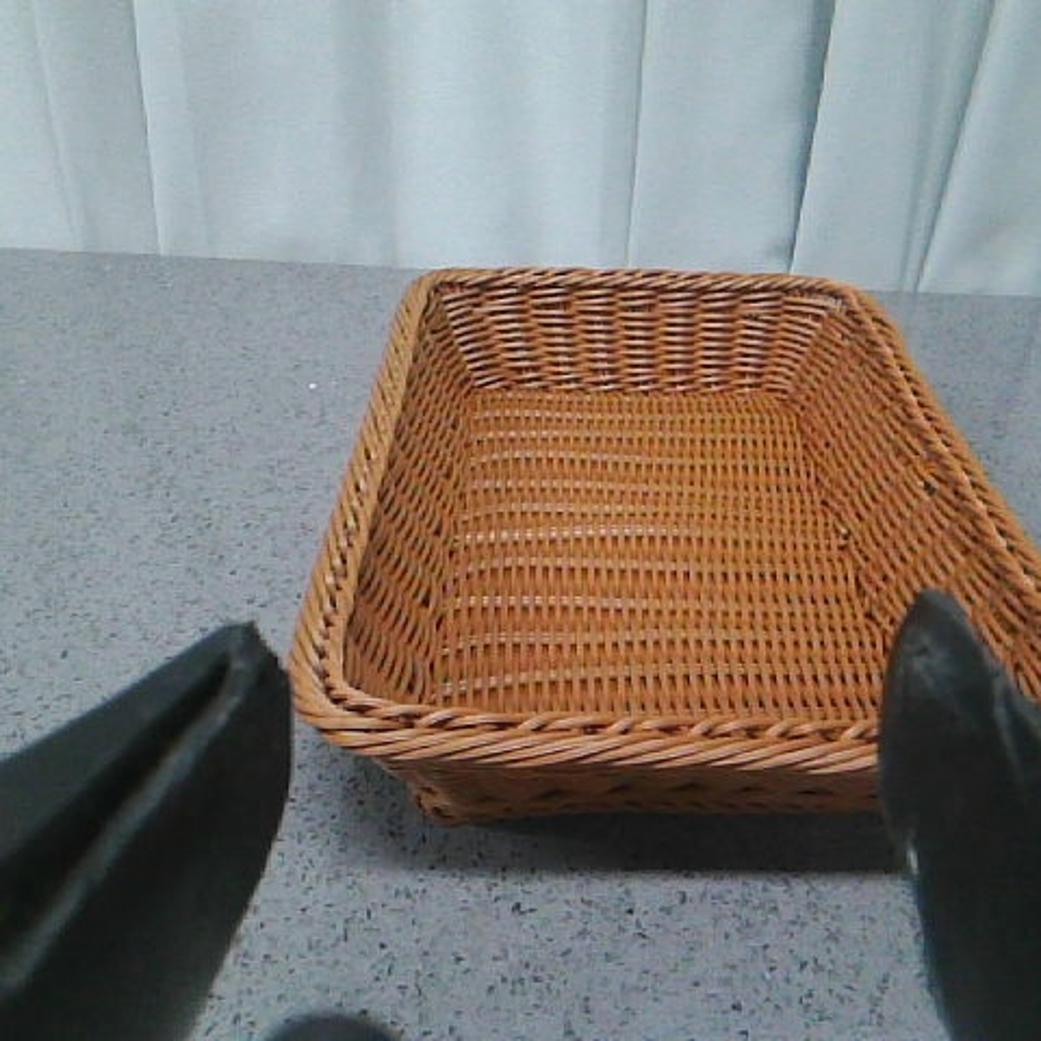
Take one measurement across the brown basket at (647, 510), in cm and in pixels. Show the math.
Actual size ≈ 24.2 cm
Edge pixels: (322, 550), (1020, 529)
Size in pixels = √((1020 - 322)² + (550 - 529)²) = 698 px
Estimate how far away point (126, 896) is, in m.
0.077
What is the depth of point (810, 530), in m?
0.471
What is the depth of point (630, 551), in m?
0.449
